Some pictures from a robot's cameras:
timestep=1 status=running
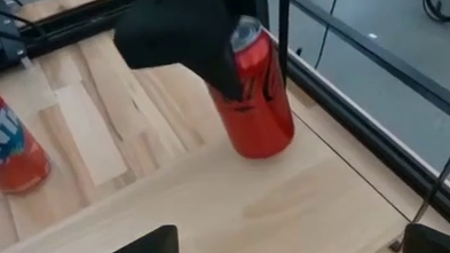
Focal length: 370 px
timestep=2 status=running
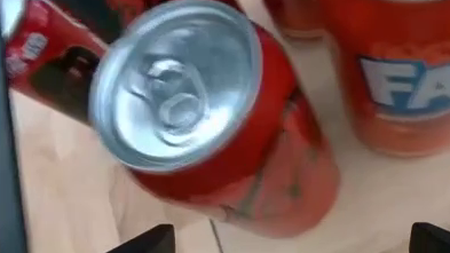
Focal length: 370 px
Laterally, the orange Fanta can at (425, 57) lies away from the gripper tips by 1.4 inches to the right.
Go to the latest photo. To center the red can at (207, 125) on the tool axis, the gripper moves 0.9 inches to the left and 1.3 inches up.
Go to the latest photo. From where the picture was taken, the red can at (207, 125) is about 3.8 inches away.
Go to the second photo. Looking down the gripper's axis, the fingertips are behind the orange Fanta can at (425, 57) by 0.5 inches.
